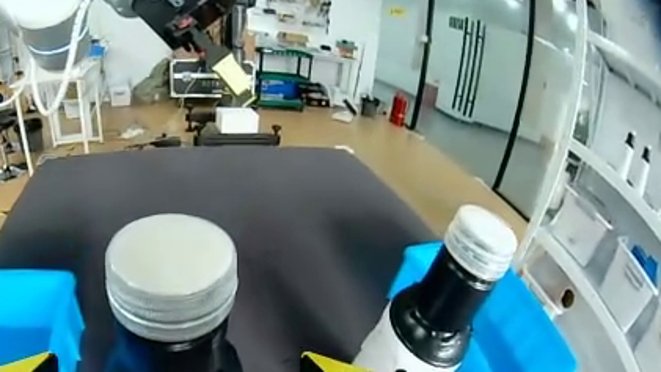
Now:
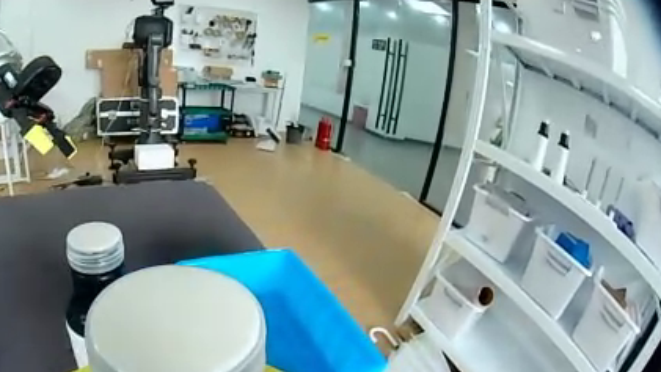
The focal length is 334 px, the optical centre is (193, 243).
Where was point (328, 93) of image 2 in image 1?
[403, 68]
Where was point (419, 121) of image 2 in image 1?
[495, 107]
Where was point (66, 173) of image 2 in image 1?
[141, 134]
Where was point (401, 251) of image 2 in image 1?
hidden
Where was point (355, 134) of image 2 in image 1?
[427, 112]
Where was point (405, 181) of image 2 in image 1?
[478, 166]
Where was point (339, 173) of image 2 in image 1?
[415, 151]
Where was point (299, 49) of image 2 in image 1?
[373, 21]
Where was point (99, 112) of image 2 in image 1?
[173, 73]
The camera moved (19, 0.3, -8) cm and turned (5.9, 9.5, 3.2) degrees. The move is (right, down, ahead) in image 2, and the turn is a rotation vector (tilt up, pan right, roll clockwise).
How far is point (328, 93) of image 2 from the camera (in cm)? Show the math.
Same point in image 1: (403, 68)
Lens distortion: too large to triangulate
Depth by eye ≈ 406.5 cm
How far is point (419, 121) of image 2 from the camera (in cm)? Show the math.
Same point in image 1: (495, 107)
Lens distortion: too large to triangulate
Depth by eye ≈ 277.8 cm
